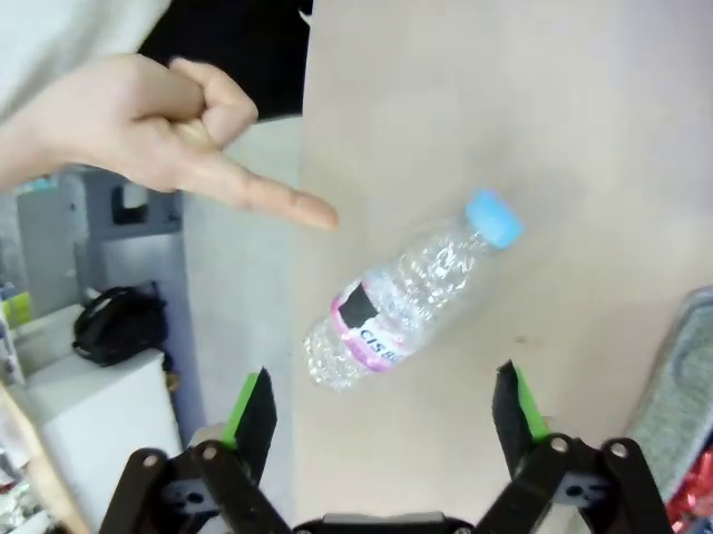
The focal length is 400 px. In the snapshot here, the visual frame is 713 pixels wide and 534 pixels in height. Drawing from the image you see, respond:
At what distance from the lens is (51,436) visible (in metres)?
1.20

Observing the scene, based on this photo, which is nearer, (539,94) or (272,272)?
(539,94)

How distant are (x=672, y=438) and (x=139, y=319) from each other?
6.272 feet

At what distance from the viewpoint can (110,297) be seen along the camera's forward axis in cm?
157.8

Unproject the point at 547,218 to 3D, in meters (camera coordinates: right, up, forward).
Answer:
(0.111, 0.033, 0.221)

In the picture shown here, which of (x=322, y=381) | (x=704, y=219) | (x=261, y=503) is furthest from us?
(x=322, y=381)

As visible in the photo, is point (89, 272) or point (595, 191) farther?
point (89, 272)

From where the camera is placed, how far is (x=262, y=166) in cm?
134.9

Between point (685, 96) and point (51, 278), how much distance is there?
2.54m

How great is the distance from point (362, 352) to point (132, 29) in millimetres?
287

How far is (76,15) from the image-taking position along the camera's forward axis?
0.581 ft

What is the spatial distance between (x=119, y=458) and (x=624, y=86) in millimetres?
2185

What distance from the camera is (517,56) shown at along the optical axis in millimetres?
202

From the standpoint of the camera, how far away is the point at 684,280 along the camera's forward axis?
191 mm

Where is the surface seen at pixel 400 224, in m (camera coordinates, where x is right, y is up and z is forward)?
(0.026, 0.032, 0.260)

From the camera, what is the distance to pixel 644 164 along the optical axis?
187 mm

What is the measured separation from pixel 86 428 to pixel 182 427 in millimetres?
705

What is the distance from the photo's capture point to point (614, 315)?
0.22 meters

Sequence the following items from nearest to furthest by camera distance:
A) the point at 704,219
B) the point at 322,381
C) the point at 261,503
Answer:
the point at 261,503, the point at 704,219, the point at 322,381

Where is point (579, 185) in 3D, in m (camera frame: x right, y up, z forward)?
(0.128, 0.052, 0.208)

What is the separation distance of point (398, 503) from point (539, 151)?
0.32m

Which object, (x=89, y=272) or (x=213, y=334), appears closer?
(x=213, y=334)

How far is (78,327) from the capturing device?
4.610 ft
